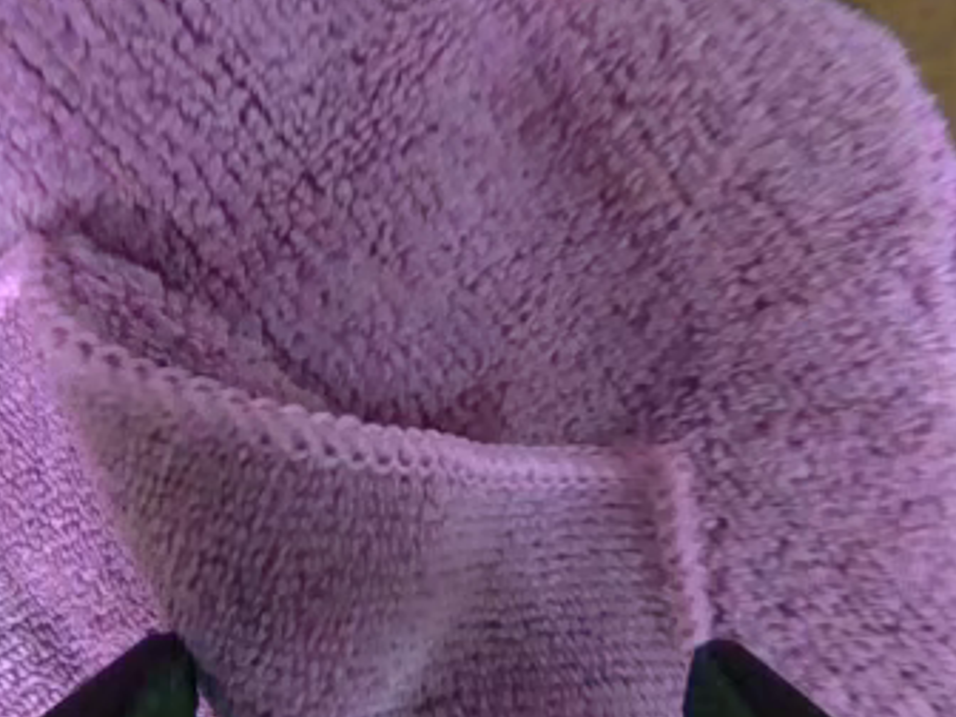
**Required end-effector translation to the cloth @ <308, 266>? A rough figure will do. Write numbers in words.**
seventeen millimetres to the left / thirty-four millimetres up / forty-four millimetres forward

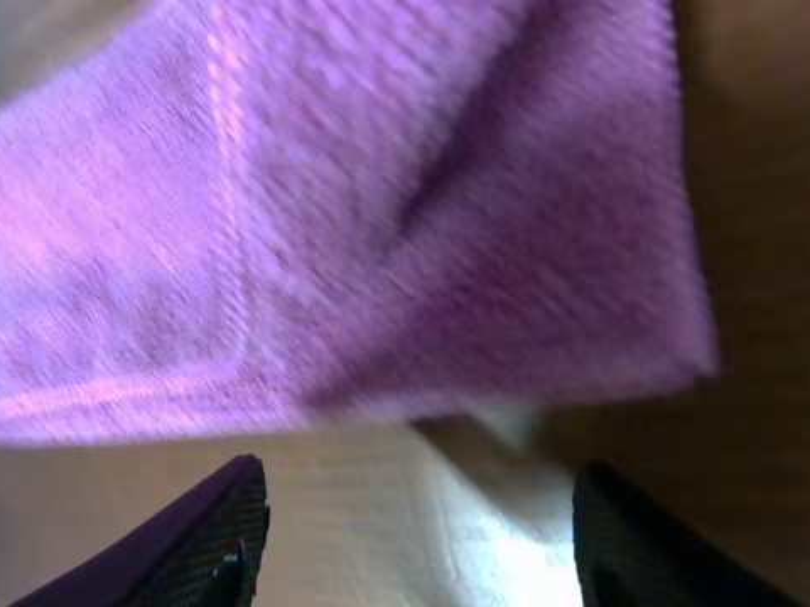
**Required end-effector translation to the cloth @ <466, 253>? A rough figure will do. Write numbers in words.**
nine millimetres to the right / thirty-seven millimetres up / twenty-four millimetres forward

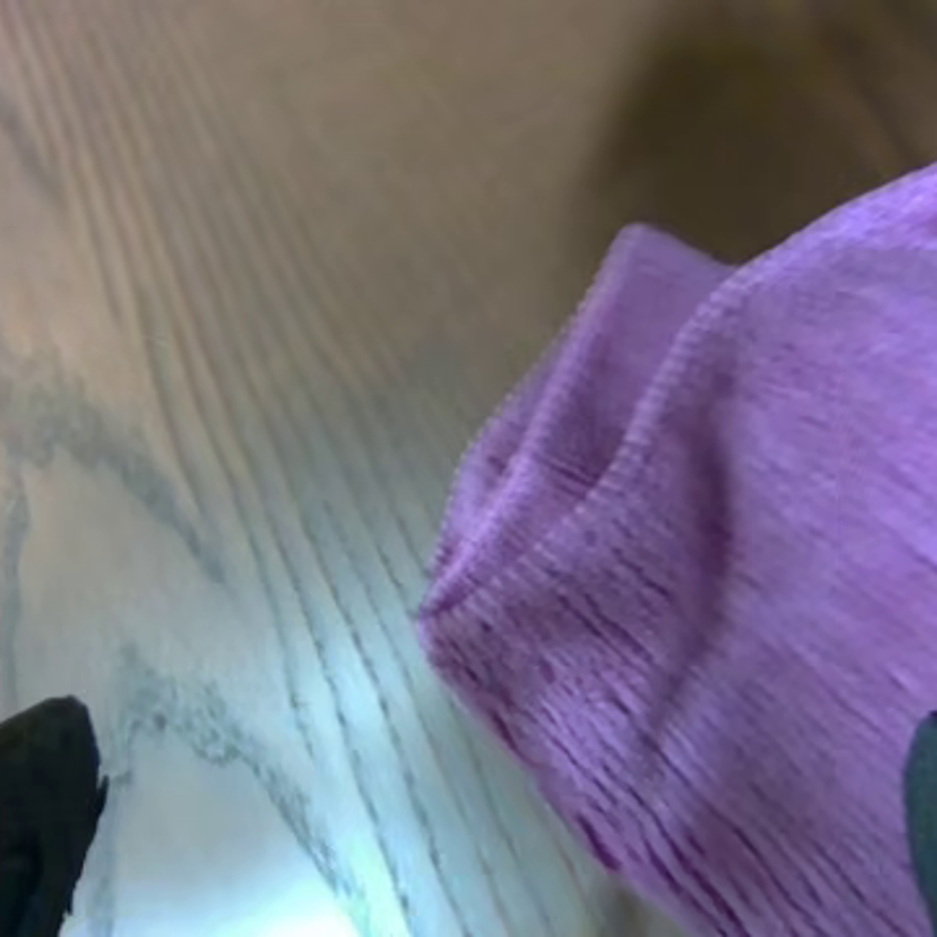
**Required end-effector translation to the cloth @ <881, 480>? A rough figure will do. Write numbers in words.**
fifty-eight millimetres to the right / seventeen millimetres up / forty-three millimetres forward

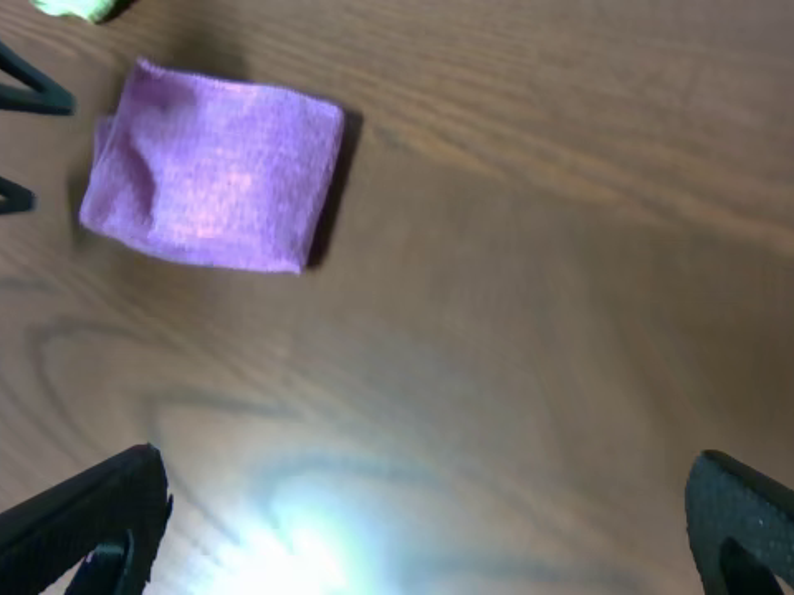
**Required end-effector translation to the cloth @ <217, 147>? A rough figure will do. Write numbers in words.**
one hundred twenty-nine millimetres to the left / sixteen millimetres up / two hundred seventy millimetres forward

